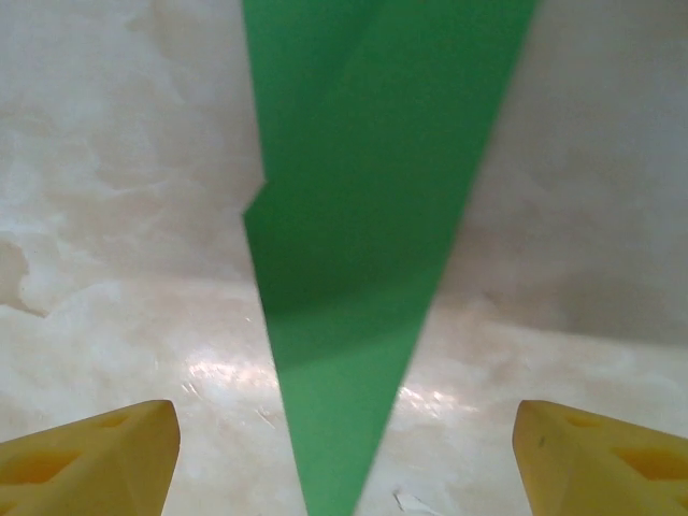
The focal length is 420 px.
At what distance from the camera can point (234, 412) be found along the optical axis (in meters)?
0.138

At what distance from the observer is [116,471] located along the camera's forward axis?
0.070m

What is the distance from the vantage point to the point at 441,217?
111 mm

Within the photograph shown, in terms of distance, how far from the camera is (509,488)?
12.9cm

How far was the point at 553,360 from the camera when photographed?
0.384 ft

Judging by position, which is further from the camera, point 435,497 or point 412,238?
point 435,497

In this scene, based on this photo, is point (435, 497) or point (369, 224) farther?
point (435, 497)

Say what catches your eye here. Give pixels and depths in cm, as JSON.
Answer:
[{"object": "plane", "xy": [355, 259], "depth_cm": 11.7}]

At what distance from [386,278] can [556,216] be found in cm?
4.7

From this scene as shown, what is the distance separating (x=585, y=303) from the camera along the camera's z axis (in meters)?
0.112

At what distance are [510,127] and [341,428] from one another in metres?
0.100

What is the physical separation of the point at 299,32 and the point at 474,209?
63 millimetres

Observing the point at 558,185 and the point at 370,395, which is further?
the point at 370,395

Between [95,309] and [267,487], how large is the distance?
8.3 cm

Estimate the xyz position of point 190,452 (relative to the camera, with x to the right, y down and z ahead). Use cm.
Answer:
(-5.3, 6.5, 14.5)

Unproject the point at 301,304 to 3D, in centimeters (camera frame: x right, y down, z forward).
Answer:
(-1.2, 1.2, 12.4)

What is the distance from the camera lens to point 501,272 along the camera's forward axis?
0.113 m

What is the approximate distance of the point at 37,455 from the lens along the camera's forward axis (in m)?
0.070
